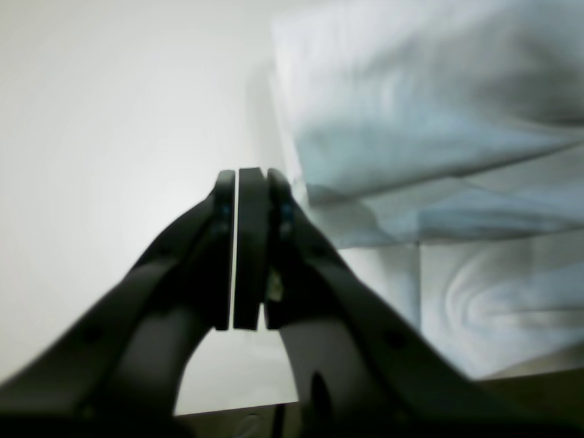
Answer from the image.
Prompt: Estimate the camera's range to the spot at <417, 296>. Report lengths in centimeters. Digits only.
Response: 24.5

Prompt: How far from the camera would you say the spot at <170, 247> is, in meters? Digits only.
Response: 0.084

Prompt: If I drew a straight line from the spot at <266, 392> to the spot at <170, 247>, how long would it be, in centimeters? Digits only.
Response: 22.3

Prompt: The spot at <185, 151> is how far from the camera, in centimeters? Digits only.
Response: 23.4

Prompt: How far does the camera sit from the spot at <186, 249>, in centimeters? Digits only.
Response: 8.3

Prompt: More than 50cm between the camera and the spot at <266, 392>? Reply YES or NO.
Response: NO

